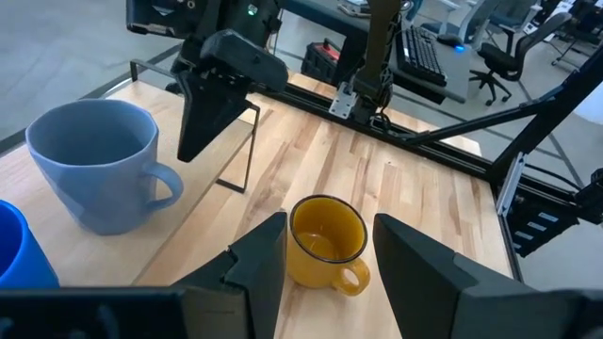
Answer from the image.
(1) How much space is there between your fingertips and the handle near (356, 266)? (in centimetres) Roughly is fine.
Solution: 34cm
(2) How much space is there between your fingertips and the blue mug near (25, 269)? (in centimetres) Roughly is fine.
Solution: 18cm
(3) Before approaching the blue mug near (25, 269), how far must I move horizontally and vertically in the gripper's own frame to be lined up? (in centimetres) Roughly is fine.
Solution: 17cm to the left, then 5cm down
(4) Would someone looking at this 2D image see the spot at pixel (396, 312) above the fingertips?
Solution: no
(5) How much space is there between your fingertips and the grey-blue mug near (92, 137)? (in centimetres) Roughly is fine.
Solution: 25cm
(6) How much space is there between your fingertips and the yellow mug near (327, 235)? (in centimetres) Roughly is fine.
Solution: 42cm
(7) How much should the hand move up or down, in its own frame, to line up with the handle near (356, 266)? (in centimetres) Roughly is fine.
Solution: 22cm down
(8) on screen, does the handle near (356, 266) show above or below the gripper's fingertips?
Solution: below
